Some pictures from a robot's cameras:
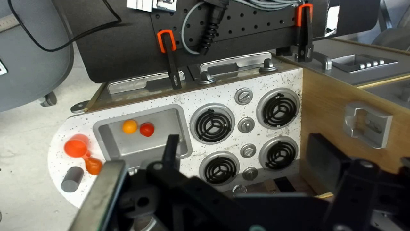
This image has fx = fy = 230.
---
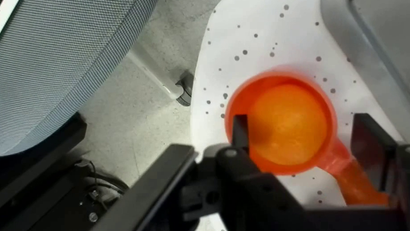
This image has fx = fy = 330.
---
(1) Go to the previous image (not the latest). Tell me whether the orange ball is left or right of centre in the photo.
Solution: left
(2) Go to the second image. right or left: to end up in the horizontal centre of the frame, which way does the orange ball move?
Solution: left
